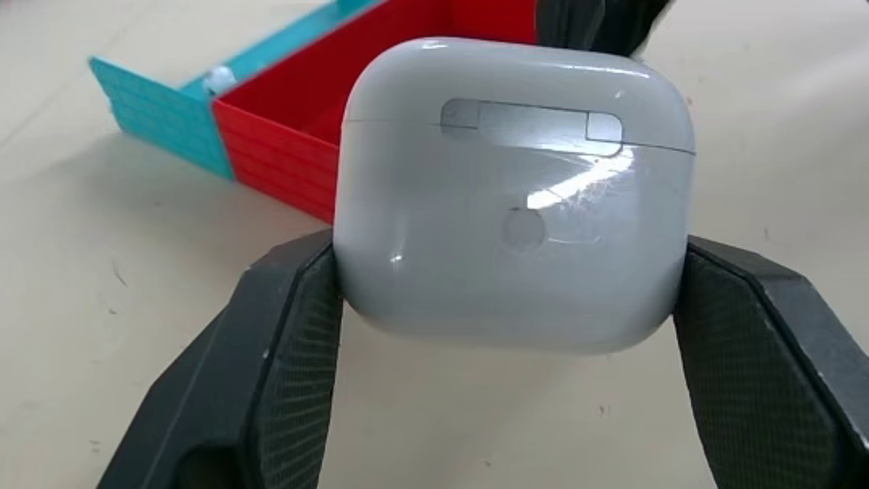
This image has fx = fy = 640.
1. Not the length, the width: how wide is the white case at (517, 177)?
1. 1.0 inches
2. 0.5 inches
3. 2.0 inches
3. 2.0 inches
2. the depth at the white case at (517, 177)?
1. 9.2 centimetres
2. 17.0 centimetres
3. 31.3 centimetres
1. 9.2 centimetres
